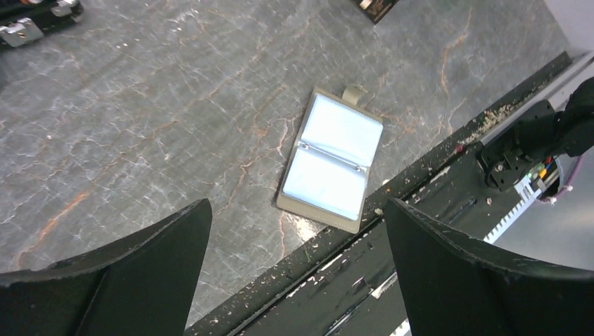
Give the depth of pixel (x=281, y=15) relative to the camera. Use centimeters. Round it. Reply in plain English.
The range from the camera to pixel (x=281, y=15) is 39 cm.

How much more distant than pixel (x=328, y=185) is pixel (x=510, y=171) in centimeters? Round it. Reply in plain English.
From the camera, pixel (x=510, y=171) is more distant than pixel (x=328, y=185) by 10 cm.

Give an estimate of the distance between pixel (x=328, y=185) and pixel (x=507, y=105). Use centimeters. Round it. Reply in plain English.
The actual distance between pixel (x=328, y=185) and pixel (x=507, y=105) is close to 36 cm.

What depth does the camera see pixel (x=290, y=117) at in centimeters? Round it. Reply in plain English.
From where the picture was taken, pixel (x=290, y=117) is about 37 cm away.

Does pixel (x=507, y=105) appear closer to the camera than pixel (x=213, y=246) in this picture? True or false?
false

Estimate the camera's range to pixel (x=323, y=244). Use centimeters. Round it. Reply in plain English.
From the viewpoint of this photo, pixel (x=323, y=244) is 36 cm away.

